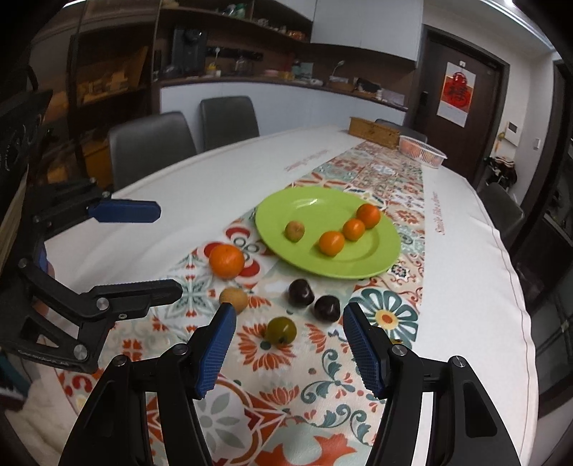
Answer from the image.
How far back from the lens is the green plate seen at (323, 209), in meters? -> 0.371
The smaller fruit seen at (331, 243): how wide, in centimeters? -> 3.2
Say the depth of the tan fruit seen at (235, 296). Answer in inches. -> 7.9
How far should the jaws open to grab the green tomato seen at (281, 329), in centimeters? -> 2.7
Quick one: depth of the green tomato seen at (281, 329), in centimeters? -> 18.2
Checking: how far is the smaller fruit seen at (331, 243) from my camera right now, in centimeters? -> 27.1
